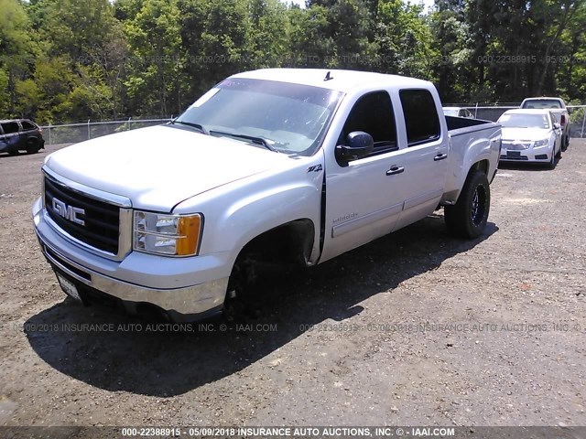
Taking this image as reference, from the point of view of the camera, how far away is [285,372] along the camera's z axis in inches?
140

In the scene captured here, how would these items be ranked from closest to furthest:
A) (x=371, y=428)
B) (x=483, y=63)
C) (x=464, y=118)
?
(x=371, y=428) → (x=464, y=118) → (x=483, y=63)

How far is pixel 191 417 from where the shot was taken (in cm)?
307

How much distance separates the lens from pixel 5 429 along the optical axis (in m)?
2.93

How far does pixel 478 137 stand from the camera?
650 centimetres

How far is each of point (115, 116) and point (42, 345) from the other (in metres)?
45.4

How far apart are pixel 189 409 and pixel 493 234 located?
17.1 ft

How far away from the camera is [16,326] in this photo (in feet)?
13.5

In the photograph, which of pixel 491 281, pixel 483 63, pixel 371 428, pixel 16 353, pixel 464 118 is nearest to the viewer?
pixel 371 428

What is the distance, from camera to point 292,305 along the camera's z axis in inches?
180

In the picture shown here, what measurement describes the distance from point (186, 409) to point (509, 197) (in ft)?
27.0

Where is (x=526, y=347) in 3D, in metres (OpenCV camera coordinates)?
(1.85, 1.01, 4.04)

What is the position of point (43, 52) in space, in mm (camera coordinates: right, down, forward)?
(-23311, -15612, 47594)

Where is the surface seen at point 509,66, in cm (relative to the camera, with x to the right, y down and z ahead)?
(1525, -1080, 3588)

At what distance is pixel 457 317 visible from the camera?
447 cm

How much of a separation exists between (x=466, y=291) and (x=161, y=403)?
3.18 meters

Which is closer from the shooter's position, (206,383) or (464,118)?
(206,383)

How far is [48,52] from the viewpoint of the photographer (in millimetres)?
47750

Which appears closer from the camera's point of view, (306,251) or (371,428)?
(371,428)

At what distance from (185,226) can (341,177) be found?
1.56m

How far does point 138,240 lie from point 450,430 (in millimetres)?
2244

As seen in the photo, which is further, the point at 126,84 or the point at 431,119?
the point at 126,84

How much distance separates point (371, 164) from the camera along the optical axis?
459 centimetres
